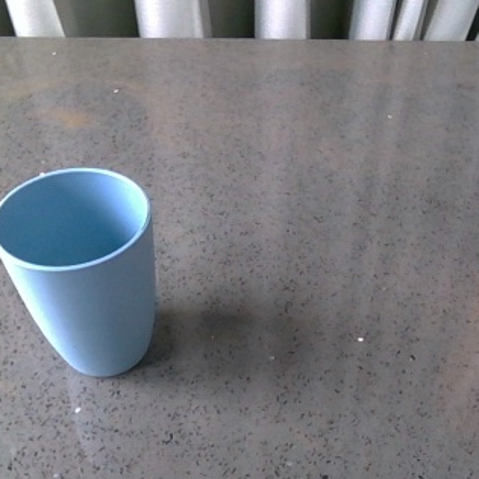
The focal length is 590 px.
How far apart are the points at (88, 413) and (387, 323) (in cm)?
20.0
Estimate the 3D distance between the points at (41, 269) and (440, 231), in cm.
30.8
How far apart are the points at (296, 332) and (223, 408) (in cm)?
7.5
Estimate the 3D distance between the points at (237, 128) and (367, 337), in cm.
25.6
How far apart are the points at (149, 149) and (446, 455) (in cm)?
35.6
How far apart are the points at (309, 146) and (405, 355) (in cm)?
23.6
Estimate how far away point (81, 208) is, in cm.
33.8
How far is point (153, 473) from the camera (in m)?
0.325
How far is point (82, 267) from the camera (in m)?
0.279
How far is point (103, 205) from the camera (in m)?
0.333
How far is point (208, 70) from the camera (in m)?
0.613
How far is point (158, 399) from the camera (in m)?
0.354
